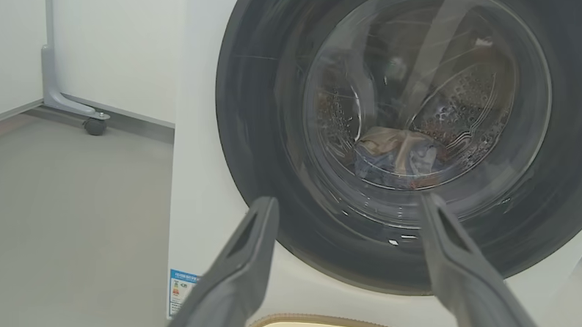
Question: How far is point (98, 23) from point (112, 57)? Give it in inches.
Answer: ~3.3 in

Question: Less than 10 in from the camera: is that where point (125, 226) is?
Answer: nope

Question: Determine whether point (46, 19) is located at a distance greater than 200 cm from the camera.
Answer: nope

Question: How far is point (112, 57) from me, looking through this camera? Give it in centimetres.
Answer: ~93.1 cm

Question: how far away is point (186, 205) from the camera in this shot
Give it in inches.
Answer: ~18.7 in

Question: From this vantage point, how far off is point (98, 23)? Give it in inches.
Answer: ~35.3 in

